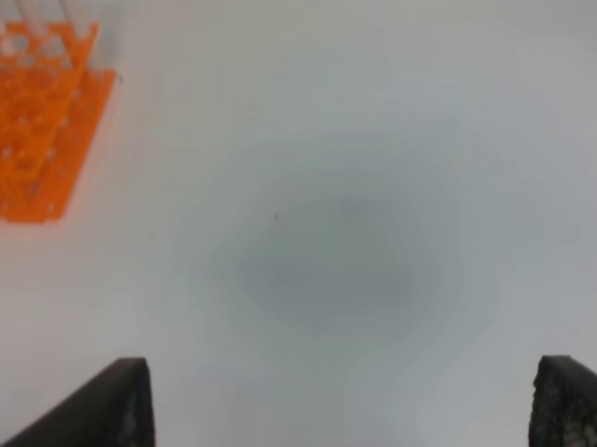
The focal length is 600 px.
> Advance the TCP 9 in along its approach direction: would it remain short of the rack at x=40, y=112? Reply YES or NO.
YES.
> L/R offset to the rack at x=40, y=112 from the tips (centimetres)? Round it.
21 to the left
